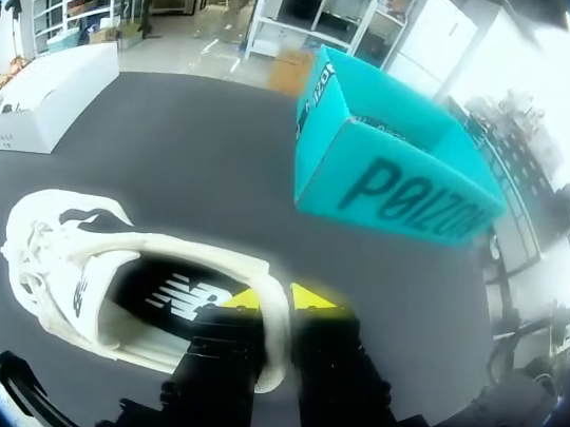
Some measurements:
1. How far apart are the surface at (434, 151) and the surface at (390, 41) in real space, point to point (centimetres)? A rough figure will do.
Roughly 249 centimetres
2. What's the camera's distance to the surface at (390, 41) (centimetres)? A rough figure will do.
Roughly 187 centimetres
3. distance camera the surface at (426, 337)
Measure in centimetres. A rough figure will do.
Roughly 26 centimetres
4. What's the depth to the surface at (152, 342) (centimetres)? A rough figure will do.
Roughly 13 centimetres
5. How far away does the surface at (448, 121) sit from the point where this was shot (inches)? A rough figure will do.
Roughly 17 inches
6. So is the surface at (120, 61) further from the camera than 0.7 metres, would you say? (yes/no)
Yes
